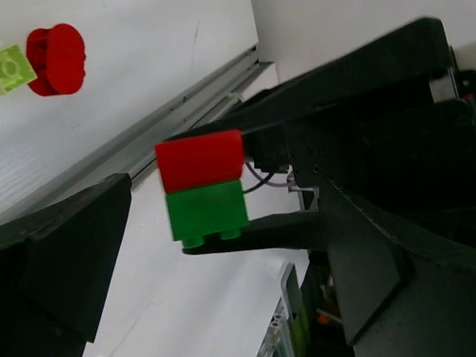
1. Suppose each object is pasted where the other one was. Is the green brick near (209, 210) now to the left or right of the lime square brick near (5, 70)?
left
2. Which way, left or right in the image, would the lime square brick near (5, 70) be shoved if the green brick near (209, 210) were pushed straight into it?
left
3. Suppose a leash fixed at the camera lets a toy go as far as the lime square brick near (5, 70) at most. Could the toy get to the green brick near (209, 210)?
yes
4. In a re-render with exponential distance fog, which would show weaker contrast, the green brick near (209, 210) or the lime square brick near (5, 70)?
the lime square brick
